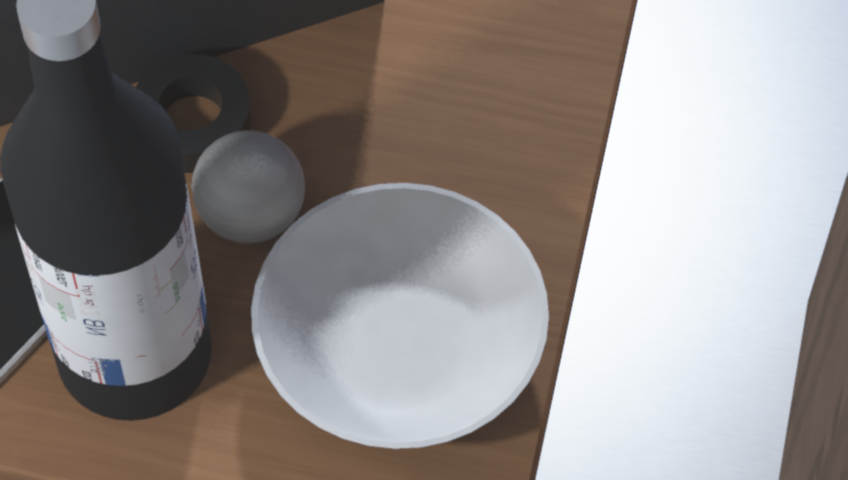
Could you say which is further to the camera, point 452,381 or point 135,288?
point 452,381

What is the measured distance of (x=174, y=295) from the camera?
3.619 ft

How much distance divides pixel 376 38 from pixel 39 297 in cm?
26.9

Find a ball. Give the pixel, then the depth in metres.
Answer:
[248,186], 1.190 metres

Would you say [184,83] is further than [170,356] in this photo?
Yes

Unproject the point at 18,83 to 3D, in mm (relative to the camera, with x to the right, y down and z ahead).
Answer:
(-203, -78, 1240)

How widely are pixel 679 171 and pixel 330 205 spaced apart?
0.975 metres

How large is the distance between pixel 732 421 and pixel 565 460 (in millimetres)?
143

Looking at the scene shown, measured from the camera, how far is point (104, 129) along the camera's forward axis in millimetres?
996

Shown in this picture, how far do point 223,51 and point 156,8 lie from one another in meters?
0.065

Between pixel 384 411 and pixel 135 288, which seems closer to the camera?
pixel 135 288

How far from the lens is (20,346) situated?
1198 millimetres

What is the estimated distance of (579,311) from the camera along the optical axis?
6.836 feet

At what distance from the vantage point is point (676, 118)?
217.5 cm

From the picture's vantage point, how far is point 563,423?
2.034 m

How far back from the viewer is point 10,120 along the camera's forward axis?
1265 millimetres

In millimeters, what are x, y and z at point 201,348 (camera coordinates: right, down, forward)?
(-106, 52, 1175)

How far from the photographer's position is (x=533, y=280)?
1.196 meters
